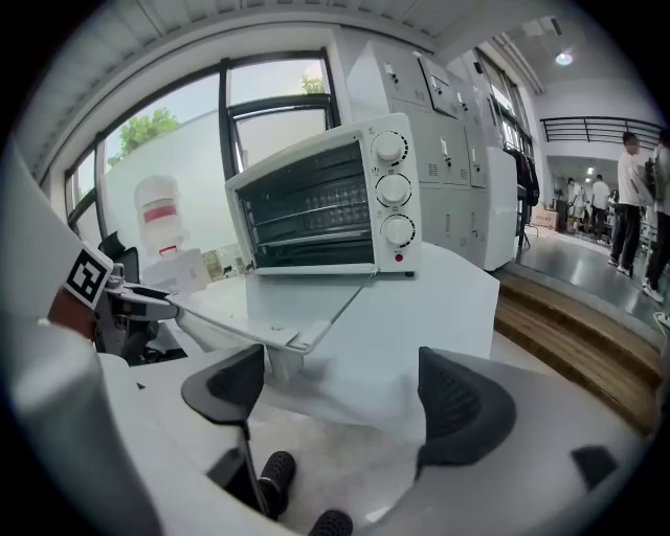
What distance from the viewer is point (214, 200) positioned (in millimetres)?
1050

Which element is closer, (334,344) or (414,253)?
(334,344)

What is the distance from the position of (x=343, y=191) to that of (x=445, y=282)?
39.2cm

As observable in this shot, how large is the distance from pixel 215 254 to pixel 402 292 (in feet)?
5.048

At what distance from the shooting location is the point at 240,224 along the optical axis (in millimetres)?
361

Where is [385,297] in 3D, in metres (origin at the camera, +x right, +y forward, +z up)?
(0.072, 0.240, -0.045)

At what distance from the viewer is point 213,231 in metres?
1.127

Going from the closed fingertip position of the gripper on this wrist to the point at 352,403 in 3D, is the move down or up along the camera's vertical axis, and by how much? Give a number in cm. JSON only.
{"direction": "down", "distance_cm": 5.6}

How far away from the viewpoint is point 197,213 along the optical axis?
1037 millimetres

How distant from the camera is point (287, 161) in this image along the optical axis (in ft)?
0.865

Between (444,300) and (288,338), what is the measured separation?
8.61 inches

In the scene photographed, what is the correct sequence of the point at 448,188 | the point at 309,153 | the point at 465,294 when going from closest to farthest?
1. the point at 465,294
2. the point at 309,153
3. the point at 448,188

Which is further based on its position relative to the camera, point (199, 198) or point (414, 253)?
point (199, 198)

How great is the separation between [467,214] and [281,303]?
3.904 feet

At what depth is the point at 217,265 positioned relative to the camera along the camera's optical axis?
1.226 meters

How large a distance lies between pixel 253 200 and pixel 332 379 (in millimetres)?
447

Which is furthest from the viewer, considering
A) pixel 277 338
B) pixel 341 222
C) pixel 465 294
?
pixel 341 222

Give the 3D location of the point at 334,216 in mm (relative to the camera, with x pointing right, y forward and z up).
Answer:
(-17, 518, 178)

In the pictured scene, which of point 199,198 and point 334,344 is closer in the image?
point 334,344

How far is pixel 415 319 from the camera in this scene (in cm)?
18.5

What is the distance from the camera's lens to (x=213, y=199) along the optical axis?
3.429ft

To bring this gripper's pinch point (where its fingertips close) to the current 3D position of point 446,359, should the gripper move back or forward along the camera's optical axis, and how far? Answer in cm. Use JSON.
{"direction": "back", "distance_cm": 4.7}

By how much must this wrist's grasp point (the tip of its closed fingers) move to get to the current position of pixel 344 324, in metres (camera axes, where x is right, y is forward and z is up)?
(0.014, 0.092, -0.018)

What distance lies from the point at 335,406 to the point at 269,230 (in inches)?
17.28

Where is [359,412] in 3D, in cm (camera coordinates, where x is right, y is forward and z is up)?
(1.6, 9.9, -11.4)

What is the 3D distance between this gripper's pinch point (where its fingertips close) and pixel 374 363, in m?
0.065

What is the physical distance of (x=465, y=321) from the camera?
0.161m
